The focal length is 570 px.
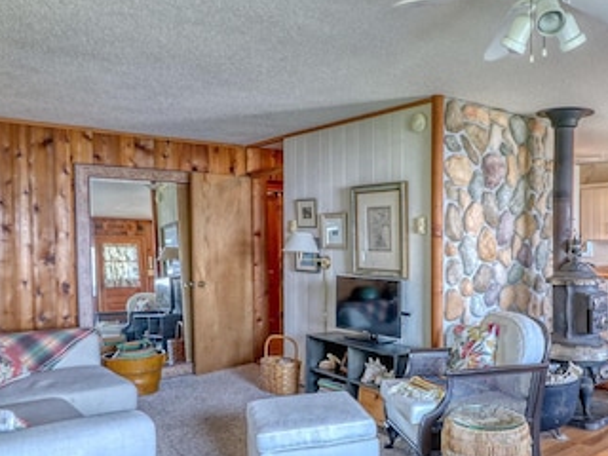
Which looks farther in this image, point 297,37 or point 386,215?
point 386,215

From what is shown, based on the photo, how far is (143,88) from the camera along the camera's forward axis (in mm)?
4146

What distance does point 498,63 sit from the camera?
10.6 feet

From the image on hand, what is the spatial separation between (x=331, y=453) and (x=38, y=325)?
356cm

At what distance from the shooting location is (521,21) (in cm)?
196

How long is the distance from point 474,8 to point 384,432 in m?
2.78

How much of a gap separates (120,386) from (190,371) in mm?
2172

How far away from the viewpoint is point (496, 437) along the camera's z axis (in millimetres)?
2562

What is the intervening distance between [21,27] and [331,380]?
10.3 ft

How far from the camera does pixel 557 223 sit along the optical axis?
4321 millimetres

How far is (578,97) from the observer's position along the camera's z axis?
152 inches

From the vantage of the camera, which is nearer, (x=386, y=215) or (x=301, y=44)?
(x=301, y=44)

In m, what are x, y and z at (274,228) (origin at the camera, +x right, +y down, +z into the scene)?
(-0.29, 0.02, 6.73)

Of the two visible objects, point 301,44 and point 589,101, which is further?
point 589,101

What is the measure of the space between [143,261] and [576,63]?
4.79 meters

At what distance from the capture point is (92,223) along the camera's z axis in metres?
5.77

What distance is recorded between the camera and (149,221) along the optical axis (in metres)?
6.37

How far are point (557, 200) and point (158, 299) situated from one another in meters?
4.23

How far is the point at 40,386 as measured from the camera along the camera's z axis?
3867 mm

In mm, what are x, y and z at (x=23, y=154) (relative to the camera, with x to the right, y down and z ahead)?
(-2338, -608, 5455)

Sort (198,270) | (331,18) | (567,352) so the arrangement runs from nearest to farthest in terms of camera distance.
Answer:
(331,18) < (567,352) < (198,270)

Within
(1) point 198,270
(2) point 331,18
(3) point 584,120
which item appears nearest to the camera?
(2) point 331,18

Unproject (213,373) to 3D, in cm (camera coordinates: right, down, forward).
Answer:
(-89, 151, 604)
